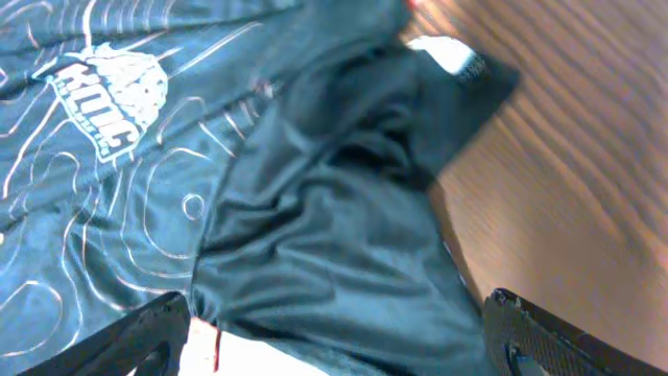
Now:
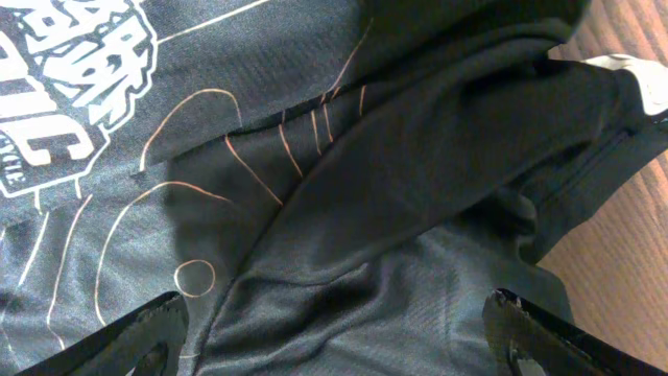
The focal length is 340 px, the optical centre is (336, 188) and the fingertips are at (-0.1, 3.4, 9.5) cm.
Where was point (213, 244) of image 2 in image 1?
[201, 185]
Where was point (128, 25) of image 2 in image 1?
[153, 73]
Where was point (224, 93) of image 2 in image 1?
[198, 99]
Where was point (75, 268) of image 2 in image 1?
[133, 203]
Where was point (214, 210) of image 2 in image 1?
[200, 164]
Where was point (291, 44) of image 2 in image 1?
[231, 68]
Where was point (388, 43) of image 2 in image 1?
[285, 57]
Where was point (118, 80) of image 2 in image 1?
[149, 101]
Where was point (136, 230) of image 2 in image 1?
[161, 178]
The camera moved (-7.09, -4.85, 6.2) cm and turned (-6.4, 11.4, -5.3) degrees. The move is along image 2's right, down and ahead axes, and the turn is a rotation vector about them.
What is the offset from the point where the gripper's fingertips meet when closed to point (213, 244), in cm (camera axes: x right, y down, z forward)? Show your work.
In image 1: (201, 185)
Lens distortion: small
Corrected for the turn = (201, 185) rotated by (6.4, -11.4, 5.3) degrees = (116, 127)
Parallax in y = 127 − 244 = -117 px
Pixels from centre = 127 − 188 = -61 px
Depth = (focal length × move down − pixels from centre × move ahead) ÷ parallax = (340 × (-4.85) − (-61) × 6.2) ÷ (-117) = (-1649 − (-378.2)) ÷ (-117) = -1270.8 ÷ (-117) = 10.9 cm
Right of the camera = (x − centre x) × depth ÷ focal length = (213 − 336) × 10.9 ÷ 340 = -3.9 cm
Down from the camera = (y − centre y) × depth ÷ focal length = (244 − 188) × 10.9 ÷ 340 = 1.8 cm
From the fingertips = (right, down, depth) − fingertips = (-3.9, 1.8, 10.9) − (-0.1, 3.4, 9.5) = (-3.8, -1.6, 1.4) cm
Is that point where the fingertips would close? no
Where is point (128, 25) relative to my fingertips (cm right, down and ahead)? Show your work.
In image 1: (153, 73)
Lens distortion: small
Corrected for the turn = (153, 73) rotated by (6.4, -11.4, 5.3) degrees = (57, -16)
Parallax in x = 57 − 128 = -71 px
Pixels from centre = 57 − 336 = -279 px
Depth = (focal length × move right − pixels from centre × move ahead) ÷ parallax = (340 × (-7.09) − (-279) × 6.2) ÷ (-71) = (-2410.6 − (-1729.8)) ÷ (-71) = -680.8 ÷ (-71) = 9.6 cm
Right of the camera = (x − centre x) × depth ÷ focal length = (128 − 336) × 9.6 ÷ 340 = -5.9 cm
Down from the camera = (y − centre y) × depth ÷ focal length = (25 − 188) × 9.6 ÷ 340 = -4.6 cm
From the fingertips = (right, down, depth) − fingertips = (-5.9, -4.6, 9.6) − (-0.1, 3.4, 9.5) = (-5.8, -8.0, 0.1) cm
Is that point where the fingertips would close? no
